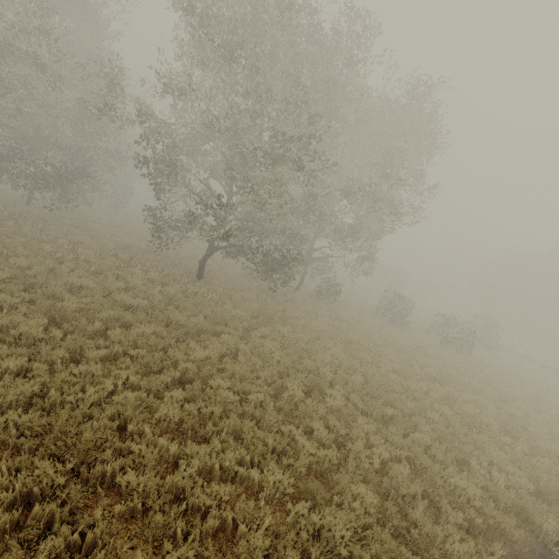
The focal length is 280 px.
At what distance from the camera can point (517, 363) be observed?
24953mm

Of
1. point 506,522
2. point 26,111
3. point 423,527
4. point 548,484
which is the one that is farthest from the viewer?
point 26,111

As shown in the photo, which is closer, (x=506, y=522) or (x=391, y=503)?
(x=391, y=503)

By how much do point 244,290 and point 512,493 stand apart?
14601 millimetres

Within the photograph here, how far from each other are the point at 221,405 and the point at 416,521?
451cm

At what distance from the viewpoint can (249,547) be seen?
393 cm

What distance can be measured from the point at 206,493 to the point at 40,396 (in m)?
3.98

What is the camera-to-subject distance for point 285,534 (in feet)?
14.3

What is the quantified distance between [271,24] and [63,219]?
2017 cm

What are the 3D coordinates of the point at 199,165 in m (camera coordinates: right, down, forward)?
(-5.18, -7.39, 18.11)

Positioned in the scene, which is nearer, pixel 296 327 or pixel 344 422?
pixel 344 422

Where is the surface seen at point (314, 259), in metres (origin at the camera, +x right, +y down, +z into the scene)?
(2.93, -1.67, 23.70)

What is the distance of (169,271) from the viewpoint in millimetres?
16328

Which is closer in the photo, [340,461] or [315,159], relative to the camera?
[340,461]

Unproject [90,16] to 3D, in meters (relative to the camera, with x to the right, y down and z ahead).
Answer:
(-11.87, -16.53, 17.55)

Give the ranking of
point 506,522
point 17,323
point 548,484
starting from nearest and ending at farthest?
1. point 506,522
2. point 17,323
3. point 548,484

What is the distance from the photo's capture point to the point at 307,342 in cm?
1362

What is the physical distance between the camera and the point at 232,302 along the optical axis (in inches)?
609

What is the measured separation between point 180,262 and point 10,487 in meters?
17.9

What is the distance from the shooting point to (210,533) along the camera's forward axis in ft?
13.3

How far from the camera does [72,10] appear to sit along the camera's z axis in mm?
17812

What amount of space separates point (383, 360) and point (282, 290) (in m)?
10.5
